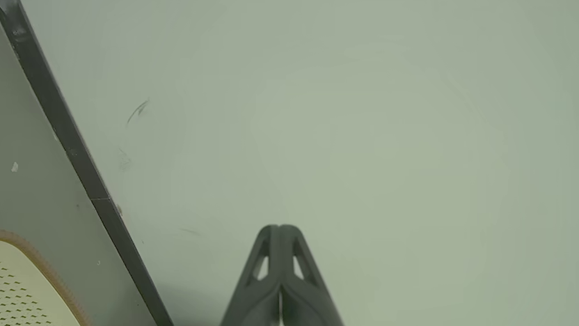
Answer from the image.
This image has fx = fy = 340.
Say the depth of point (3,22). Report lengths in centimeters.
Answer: 50.8
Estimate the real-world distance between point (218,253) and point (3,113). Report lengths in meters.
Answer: 0.434
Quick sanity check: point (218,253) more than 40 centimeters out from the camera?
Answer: Yep
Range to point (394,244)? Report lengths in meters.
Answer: 0.628
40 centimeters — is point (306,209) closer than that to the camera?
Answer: Nope
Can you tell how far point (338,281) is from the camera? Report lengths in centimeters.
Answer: 68.4
